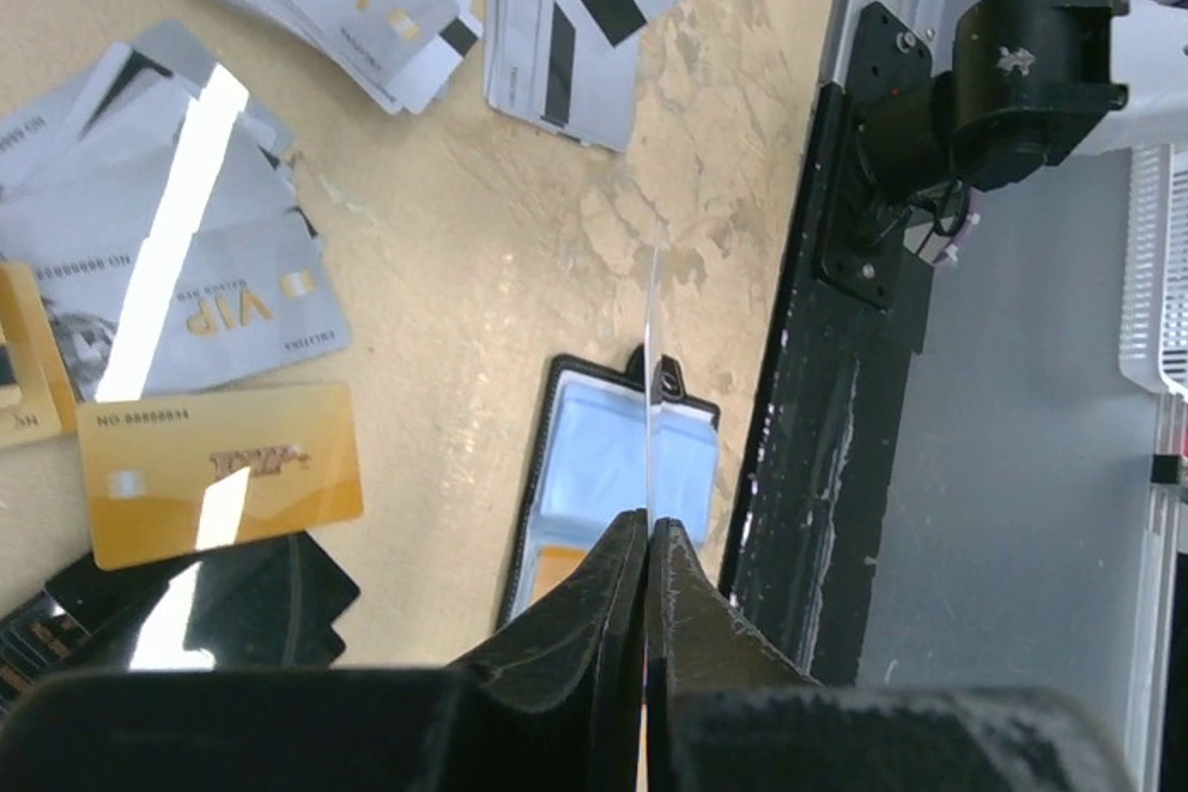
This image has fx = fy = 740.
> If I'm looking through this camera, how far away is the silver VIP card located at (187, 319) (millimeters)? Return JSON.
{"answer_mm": 259}
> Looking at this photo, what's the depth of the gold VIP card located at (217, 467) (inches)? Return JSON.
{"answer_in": 10.2}
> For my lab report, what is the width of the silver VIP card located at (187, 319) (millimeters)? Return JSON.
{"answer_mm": 50}
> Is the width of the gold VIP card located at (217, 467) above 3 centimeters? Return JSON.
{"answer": true}
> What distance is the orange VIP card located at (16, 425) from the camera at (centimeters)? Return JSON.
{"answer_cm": 22.1}
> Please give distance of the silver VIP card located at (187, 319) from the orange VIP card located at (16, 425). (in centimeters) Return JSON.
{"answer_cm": 5.9}
